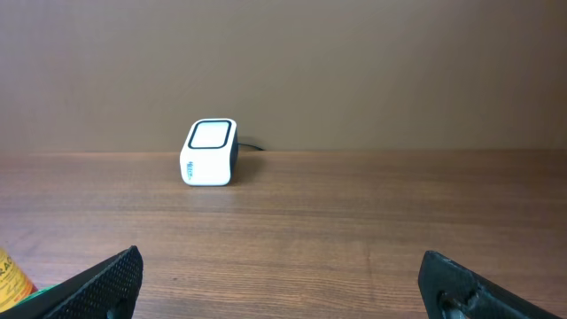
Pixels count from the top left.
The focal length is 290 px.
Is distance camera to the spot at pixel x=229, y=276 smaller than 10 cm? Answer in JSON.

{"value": false}

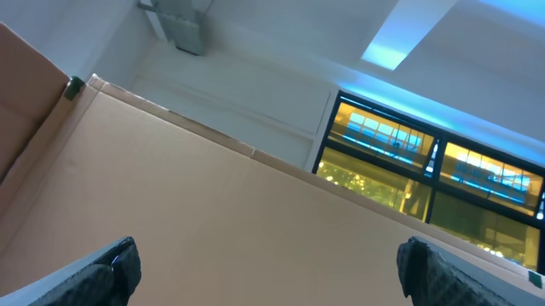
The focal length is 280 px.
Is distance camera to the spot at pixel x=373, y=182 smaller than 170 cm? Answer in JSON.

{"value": false}

